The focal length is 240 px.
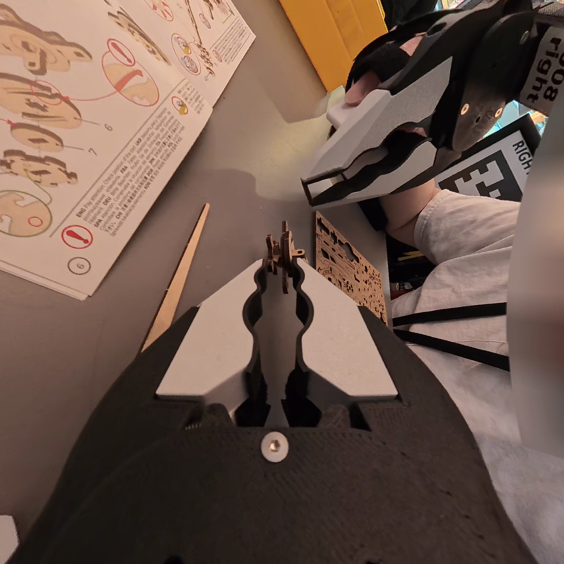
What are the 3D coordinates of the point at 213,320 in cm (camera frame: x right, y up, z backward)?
(-2.6, -1.5, -8.8)

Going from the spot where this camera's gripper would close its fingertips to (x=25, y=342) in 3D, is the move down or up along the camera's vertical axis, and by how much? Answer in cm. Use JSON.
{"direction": "down", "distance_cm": 3.3}

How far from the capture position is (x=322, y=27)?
1.088 ft

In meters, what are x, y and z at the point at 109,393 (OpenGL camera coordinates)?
(-0.047, -0.031, -0.065)

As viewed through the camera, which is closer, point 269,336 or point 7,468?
point 7,468

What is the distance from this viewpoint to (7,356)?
0.071 meters

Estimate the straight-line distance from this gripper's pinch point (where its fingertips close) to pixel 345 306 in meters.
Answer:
0.068

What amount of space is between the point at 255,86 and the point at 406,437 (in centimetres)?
28.0

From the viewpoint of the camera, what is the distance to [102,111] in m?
0.096

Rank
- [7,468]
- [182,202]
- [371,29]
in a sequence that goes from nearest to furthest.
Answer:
[7,468] → [182,202] → [371,29]

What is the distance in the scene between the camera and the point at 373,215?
0.393 metres

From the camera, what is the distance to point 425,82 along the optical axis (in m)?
0.135

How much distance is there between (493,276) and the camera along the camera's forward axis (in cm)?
31.1

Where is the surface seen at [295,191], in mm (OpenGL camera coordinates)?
(13, 88, -229)

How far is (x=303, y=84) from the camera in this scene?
32.0 centimetres

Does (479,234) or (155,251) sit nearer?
(155,251)

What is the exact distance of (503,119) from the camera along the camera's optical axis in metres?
3.902

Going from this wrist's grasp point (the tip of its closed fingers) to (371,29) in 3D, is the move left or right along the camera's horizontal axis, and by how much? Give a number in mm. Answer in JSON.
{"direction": "right", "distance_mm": 122}

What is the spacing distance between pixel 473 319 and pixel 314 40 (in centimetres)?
44.8

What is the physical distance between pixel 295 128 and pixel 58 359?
0.933 feet

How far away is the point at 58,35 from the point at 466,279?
42.9 cm

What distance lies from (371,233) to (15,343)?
0.413 meters

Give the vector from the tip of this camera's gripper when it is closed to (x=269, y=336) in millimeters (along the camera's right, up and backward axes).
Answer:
(-8, -50, -3)

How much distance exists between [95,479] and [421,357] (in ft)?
1.157

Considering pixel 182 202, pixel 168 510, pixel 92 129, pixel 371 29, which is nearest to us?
pixel 168 510

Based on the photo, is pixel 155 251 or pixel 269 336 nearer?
pixel 155 251

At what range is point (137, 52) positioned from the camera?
11.1 cm
